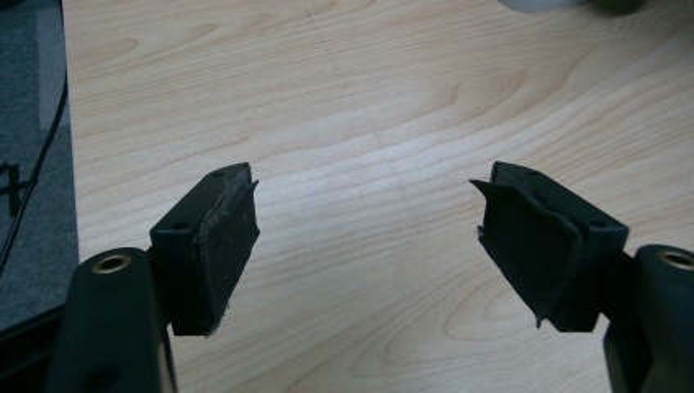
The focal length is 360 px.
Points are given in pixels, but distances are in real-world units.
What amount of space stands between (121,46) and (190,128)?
81mm

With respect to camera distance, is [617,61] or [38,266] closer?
[617,61]

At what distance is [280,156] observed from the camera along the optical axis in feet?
0.636

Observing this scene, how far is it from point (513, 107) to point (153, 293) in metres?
0.223

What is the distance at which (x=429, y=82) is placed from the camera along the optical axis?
22.5 centimetres

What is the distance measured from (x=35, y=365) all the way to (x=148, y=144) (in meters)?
0.152

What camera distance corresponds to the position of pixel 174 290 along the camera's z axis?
0.075 meters

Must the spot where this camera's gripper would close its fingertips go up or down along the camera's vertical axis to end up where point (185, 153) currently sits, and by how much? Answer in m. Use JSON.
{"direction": "up", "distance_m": 0.019}

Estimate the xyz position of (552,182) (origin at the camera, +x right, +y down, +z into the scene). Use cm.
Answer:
(5.3, -0.4, 9.1)

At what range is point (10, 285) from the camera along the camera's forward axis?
0.803 meters

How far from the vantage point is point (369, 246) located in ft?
0.574

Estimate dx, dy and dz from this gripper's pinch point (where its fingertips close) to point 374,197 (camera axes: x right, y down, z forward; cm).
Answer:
(0.9, 0.5, 7.9)

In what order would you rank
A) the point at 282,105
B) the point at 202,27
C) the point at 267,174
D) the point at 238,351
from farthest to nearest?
the point at 202,27 > the point at 282,105 > the point at 267,174 > the point at 238,351

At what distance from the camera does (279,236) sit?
17.4 centimetres

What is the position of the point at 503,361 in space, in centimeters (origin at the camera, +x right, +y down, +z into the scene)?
(6.9, 7.3, 15.6)

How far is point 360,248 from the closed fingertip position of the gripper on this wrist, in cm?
7.3

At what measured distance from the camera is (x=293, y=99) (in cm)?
21.2

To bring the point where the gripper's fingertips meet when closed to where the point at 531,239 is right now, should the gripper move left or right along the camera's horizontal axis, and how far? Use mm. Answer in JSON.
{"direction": "right", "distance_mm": 40}

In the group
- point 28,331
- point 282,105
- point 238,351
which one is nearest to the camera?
point 28,331

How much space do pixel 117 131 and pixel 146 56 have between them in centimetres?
5.7

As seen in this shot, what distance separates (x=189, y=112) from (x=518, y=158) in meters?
0.191

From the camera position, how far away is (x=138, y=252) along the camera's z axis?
7.4cm

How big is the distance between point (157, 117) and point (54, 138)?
103.9cm

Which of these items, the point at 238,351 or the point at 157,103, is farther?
the point at 157,103

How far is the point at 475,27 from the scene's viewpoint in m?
0.252

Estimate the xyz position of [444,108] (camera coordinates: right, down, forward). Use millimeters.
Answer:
(59, -54, 217)
